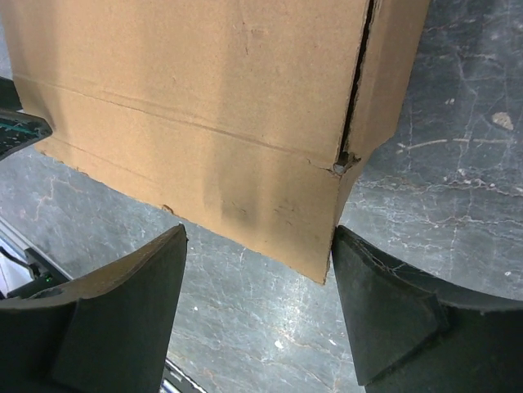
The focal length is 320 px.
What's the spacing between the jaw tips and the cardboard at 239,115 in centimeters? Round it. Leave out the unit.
6
